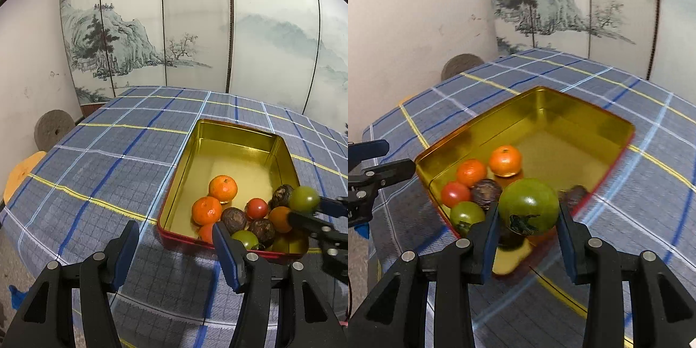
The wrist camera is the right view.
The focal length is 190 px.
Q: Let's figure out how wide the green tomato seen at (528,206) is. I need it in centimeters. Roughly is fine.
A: 4 centimetres
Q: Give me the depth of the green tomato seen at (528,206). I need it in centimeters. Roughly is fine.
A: 10 centimetres
